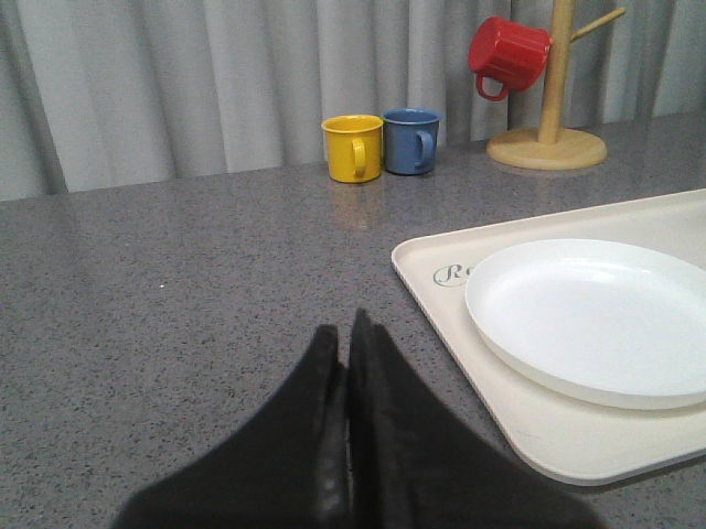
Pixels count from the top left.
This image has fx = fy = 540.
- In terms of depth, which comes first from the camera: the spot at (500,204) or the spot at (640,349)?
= spot at (640,349)
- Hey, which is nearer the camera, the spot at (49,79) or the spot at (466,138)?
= spot at (49,79)
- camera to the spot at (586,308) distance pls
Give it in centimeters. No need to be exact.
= 40
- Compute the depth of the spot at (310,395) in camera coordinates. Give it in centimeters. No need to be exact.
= 9
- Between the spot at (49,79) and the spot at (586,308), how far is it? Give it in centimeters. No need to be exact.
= 62
